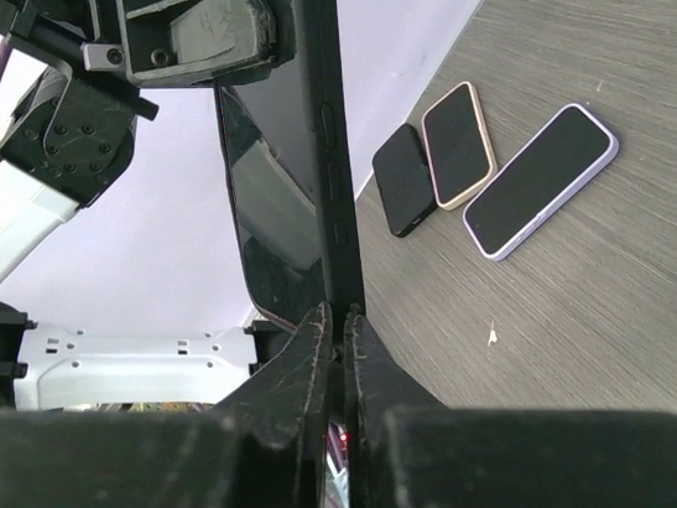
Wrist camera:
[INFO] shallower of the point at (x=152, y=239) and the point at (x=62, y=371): The point at (x=62, y=371)
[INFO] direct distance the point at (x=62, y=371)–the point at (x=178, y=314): 40.7 cm
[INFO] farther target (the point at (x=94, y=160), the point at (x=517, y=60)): The point at (x=517, y=60)
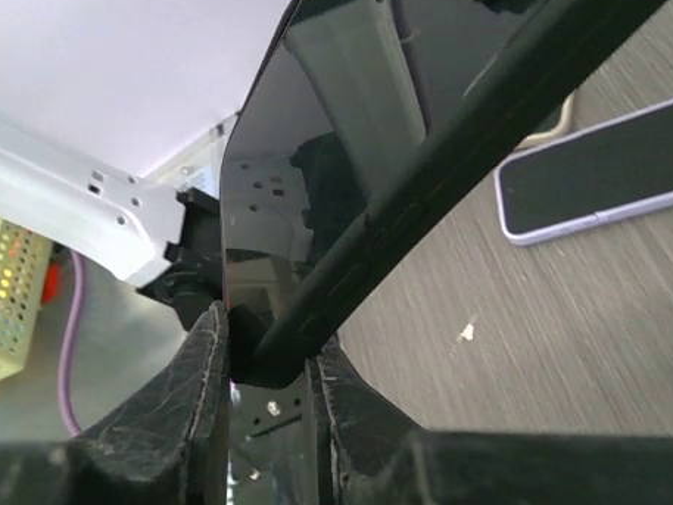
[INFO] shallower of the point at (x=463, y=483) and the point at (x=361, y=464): The point at (x=463, y=483)
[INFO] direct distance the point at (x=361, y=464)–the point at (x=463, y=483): 3.5 cm
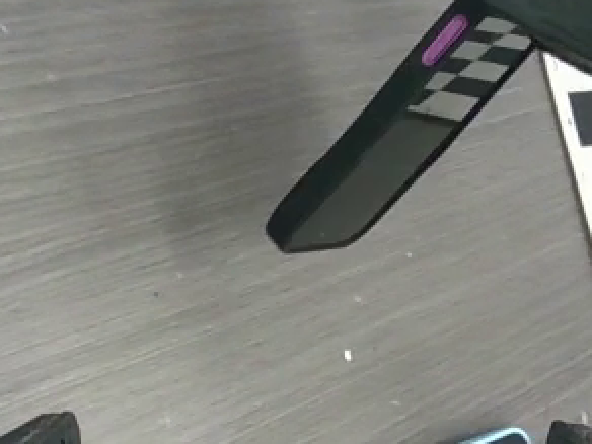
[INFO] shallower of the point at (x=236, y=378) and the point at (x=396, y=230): The point at (x=236, y=378)
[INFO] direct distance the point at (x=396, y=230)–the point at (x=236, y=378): 12.9 cm
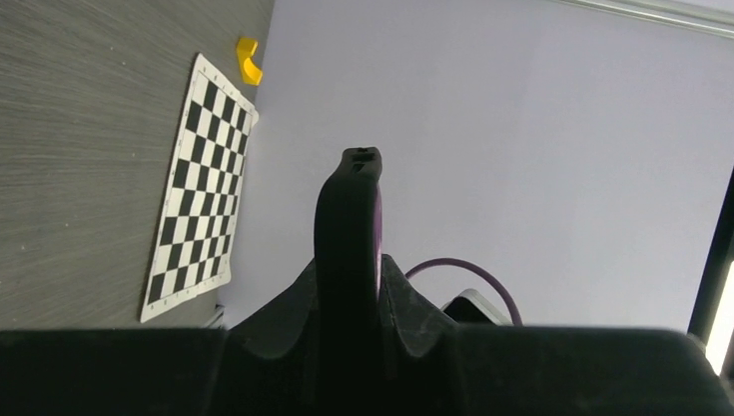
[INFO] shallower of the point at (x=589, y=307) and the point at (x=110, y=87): The point at (x=110, y=87)
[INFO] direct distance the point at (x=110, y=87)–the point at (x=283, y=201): 49.7 cm
